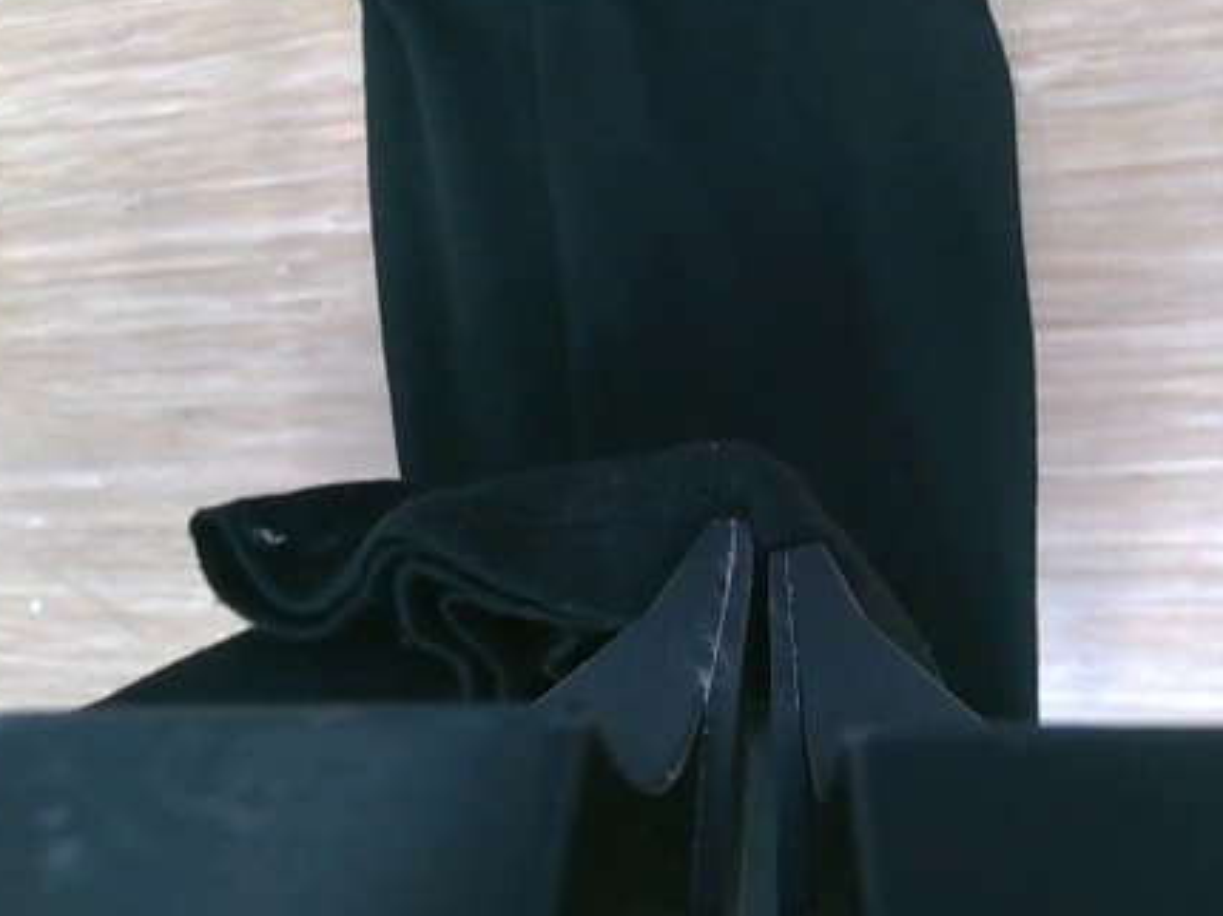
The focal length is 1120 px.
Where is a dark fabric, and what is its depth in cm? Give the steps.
Position in the image: (692, 129)
Edge pixels: (375, 250), (1016, 197)
Apparent size = √((1016 - 375)² + (250 - 197)²) = 643 px
Physical size ≈ 16.1 cm
Distance from the camera = focal length × physical size / apparent size = 1120 × 16.1 / 643 = 28.0 cm
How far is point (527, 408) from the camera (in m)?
0.28
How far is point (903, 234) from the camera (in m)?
0.25
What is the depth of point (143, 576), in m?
0.33
